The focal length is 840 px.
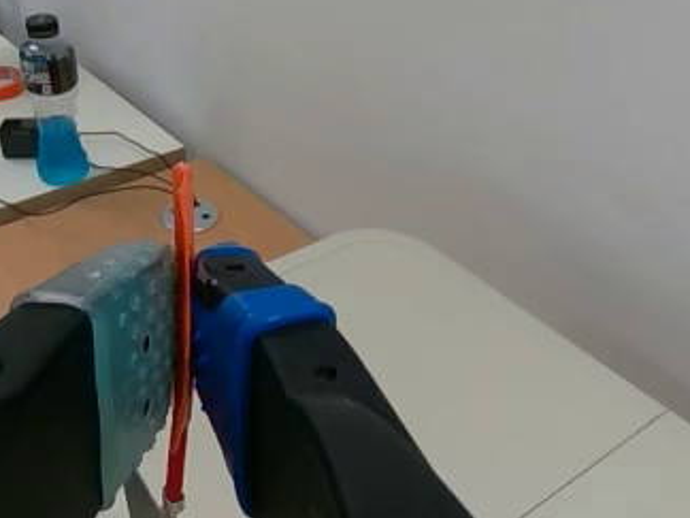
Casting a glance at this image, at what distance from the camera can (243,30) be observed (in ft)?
3.318

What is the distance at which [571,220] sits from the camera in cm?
74.5

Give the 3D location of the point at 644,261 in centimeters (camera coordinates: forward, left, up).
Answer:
(70.2, -24.1, -0.2)

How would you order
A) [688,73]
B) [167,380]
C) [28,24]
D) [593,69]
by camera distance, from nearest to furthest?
[167,380] < [688,73] < [593,69] < [28,24]

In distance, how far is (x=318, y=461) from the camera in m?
0.077

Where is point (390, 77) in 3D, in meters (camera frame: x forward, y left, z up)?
(0.849, -0.045, 0.182)

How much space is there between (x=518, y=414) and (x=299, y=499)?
1.601 ft

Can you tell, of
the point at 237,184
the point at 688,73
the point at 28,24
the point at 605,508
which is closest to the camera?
the point at 605,508

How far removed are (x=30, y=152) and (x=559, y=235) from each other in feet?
2.423

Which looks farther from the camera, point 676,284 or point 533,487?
point 676,284

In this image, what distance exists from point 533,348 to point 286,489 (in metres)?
0.531

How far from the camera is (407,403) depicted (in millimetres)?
551

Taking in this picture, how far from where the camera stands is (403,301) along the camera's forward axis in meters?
0.631

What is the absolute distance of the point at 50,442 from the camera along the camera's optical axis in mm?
89

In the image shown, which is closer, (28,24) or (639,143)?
(639,143)

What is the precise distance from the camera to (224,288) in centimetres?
11.0

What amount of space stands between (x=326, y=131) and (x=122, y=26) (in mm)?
477

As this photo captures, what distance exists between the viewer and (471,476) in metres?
0.510

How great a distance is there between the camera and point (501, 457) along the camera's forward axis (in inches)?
20.64

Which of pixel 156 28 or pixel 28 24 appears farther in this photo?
pixel 156 28

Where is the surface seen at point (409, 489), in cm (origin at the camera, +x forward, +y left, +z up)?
(7.2, -0.5, -2.0)

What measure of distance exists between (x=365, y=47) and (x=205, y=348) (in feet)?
2.554

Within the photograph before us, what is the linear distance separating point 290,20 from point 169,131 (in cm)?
38.5
